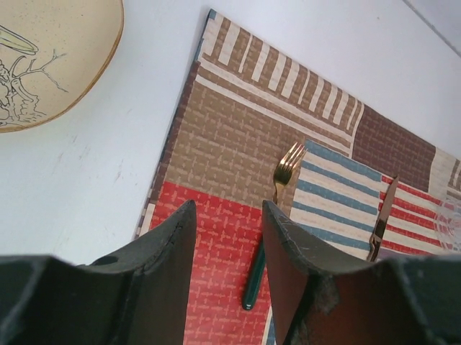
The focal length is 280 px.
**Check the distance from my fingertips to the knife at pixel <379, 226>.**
Distance is 33.5 centimetres.

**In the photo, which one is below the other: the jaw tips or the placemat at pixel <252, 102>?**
In the photo, the jaw tips are below the placemat at pixel <252, 102>.

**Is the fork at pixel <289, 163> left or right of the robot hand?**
Going by the photo, right.

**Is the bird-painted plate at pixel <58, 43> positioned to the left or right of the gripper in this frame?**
Left, I think.

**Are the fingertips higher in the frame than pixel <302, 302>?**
Yes.

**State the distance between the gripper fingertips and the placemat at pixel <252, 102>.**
The fingertips are 20.2 centimetres from the placemat at pixel <252, 102>.

